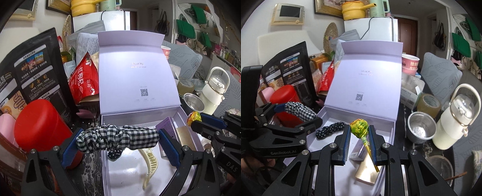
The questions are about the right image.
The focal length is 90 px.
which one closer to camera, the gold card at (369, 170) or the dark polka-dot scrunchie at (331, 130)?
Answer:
gold card
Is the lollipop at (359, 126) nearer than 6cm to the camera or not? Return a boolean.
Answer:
false
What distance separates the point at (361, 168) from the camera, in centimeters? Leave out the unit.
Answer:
15.2
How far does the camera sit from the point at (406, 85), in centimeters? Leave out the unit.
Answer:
32.1
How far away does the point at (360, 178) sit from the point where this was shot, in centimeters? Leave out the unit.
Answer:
13.5
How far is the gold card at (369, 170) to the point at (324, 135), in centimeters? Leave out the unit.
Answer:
16.2
